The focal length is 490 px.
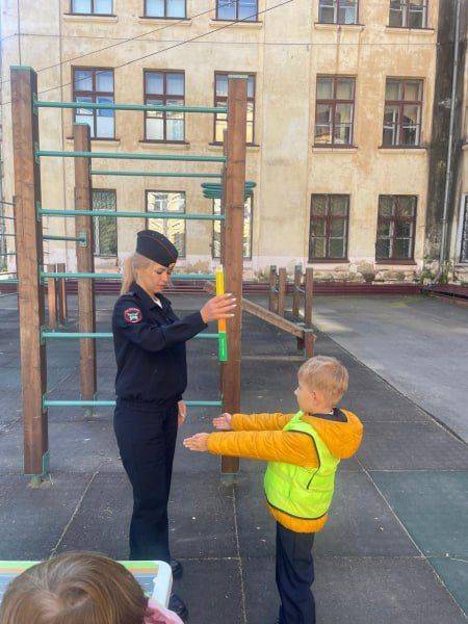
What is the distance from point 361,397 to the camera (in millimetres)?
5555

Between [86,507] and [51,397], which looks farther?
[51,397]

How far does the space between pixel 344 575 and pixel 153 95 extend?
53.1 feet

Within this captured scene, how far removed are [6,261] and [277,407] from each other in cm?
1524

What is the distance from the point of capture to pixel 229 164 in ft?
10.6

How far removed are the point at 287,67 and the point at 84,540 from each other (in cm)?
1615

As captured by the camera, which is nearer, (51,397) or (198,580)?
(198,580)

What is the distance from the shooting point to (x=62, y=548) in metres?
2.73

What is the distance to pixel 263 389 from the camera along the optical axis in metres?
5.87

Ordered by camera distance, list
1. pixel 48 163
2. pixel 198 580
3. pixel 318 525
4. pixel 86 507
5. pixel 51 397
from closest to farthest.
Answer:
1. pixel 318 525
2. pixel 198 580
3. pixel 86 507
4. pixel 51 397
5. pixel 48 163

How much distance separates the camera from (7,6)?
1497 centimetres

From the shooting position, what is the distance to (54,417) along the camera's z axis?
488 centimetres

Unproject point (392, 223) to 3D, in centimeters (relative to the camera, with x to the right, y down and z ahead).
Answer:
(548, -307, 1689)

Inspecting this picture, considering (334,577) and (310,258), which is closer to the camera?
(334,577)

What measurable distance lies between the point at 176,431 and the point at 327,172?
1526cm

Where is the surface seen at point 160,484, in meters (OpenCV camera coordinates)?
(-0.35, 0.82, 2.33)

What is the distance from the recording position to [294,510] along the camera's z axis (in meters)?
2.03

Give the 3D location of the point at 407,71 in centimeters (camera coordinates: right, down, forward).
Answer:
(573, -797, 1619)

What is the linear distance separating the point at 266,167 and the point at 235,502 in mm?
14287

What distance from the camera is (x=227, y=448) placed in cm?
202

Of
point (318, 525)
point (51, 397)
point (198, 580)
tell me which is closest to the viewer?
point (318, 525)

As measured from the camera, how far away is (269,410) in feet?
16.8

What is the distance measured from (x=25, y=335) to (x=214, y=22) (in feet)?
50.2
